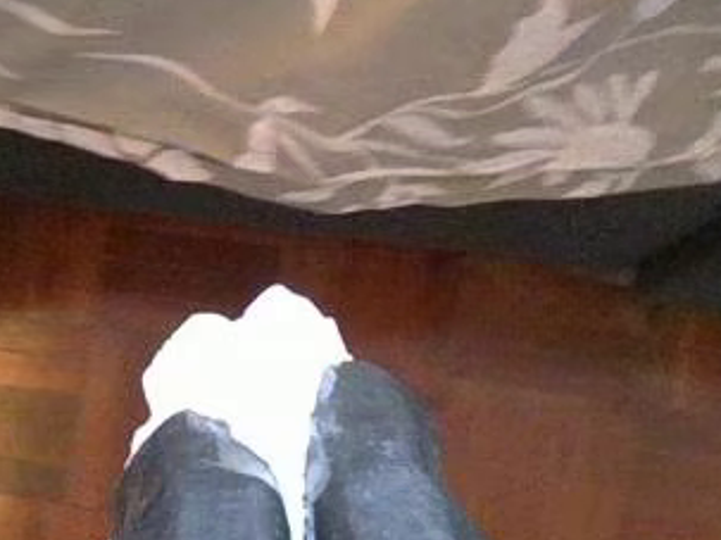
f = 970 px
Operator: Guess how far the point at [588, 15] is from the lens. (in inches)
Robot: around 13 inches
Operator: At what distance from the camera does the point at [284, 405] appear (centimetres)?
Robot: around 9 centimetres
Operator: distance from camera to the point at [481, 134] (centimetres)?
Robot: around 41 centimetres
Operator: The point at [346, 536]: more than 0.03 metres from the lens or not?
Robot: yep
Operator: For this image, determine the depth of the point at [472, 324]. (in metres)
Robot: around 0.75 metres
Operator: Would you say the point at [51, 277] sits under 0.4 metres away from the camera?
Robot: nope
